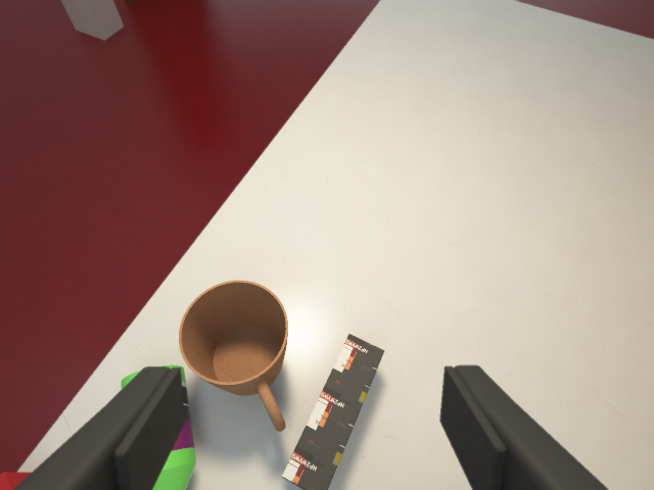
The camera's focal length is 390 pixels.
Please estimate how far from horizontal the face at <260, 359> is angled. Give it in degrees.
0 degrees.
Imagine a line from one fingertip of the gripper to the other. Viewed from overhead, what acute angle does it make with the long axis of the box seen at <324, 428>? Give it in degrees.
63 degrees.
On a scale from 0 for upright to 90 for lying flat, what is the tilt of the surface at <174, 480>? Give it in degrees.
41 degrees.
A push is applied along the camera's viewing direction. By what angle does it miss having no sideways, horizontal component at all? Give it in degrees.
31 degrees.
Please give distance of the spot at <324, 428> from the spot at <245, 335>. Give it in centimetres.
14 cm.
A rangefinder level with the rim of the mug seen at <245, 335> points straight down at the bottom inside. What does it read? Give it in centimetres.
10 cm.
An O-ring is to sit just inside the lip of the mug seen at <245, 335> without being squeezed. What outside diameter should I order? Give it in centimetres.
9 cm.
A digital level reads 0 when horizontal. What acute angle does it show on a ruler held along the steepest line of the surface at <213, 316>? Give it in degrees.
85 degrees.
